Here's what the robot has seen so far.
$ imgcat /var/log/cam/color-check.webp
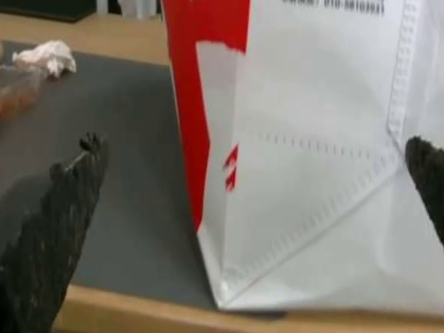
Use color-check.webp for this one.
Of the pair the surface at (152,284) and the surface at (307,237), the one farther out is the surface at (152,284).
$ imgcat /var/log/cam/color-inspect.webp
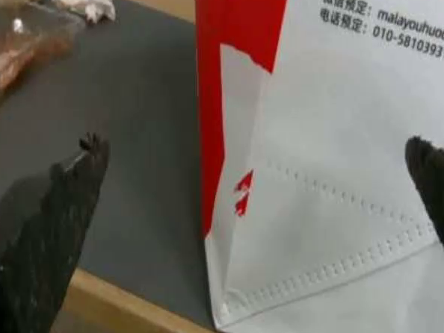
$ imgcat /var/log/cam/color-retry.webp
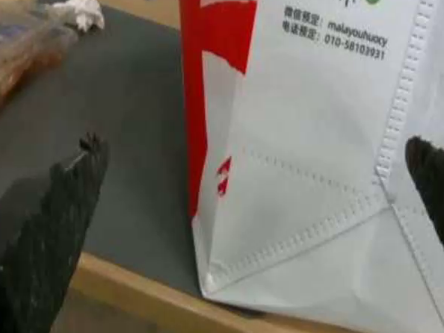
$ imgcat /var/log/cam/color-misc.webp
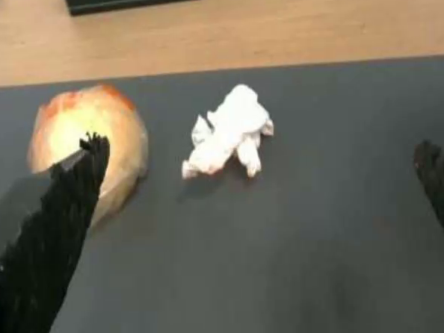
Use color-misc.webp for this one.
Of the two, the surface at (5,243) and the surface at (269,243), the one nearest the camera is the surface at (5,243).
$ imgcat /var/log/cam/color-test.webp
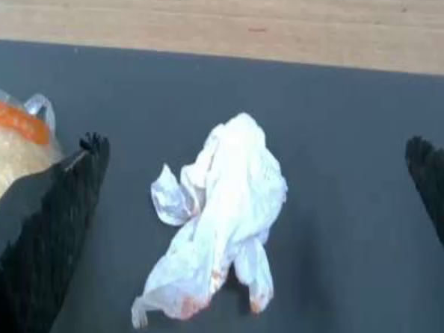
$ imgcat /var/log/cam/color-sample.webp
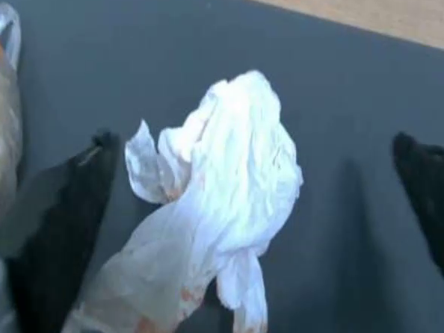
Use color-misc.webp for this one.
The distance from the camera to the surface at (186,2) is 481 millimetres.
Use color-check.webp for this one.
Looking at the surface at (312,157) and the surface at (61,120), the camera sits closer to the surface at (312,157).
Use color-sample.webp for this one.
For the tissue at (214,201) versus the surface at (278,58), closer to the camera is the tissue at (214,201).
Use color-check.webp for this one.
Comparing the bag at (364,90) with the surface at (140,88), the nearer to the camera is the bag at (364,90).
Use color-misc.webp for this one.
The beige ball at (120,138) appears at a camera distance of 258 millimetres.
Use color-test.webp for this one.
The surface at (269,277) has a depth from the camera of 147 millimetres.
